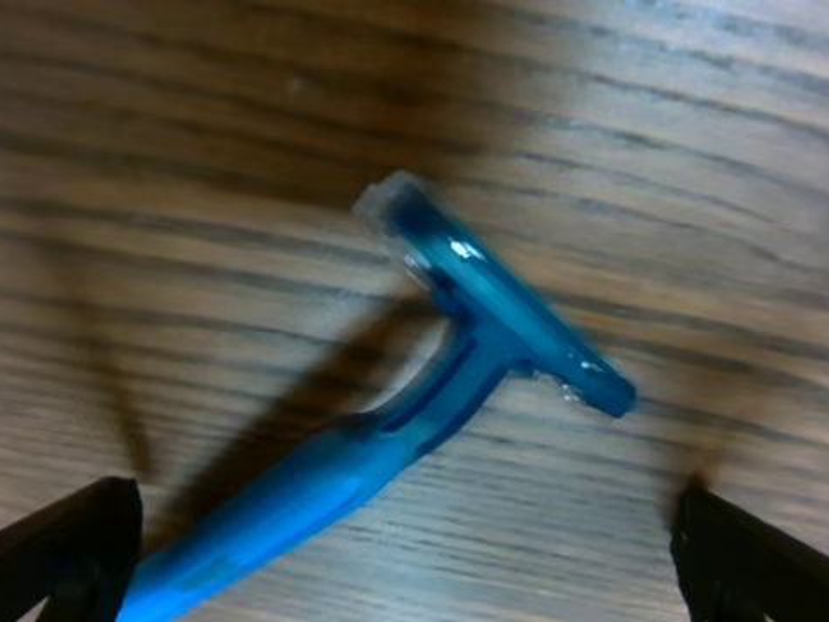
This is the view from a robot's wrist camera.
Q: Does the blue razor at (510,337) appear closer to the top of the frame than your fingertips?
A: yes
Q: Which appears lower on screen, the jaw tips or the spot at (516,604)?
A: the spot at (516,604)
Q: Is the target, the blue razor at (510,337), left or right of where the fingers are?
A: right
